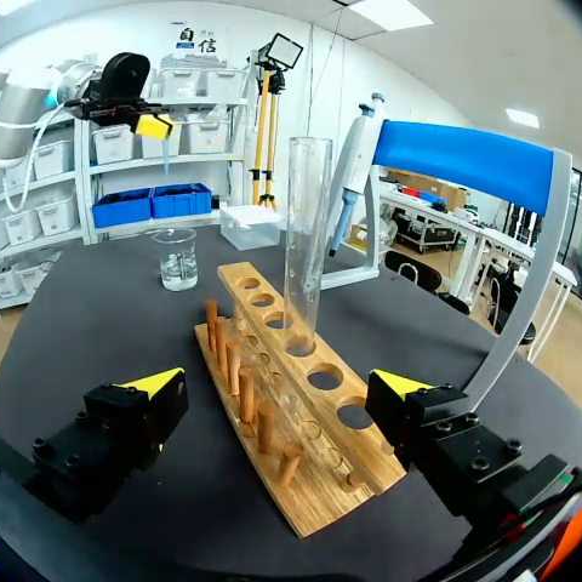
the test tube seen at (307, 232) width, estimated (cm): 2
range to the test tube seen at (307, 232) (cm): 12
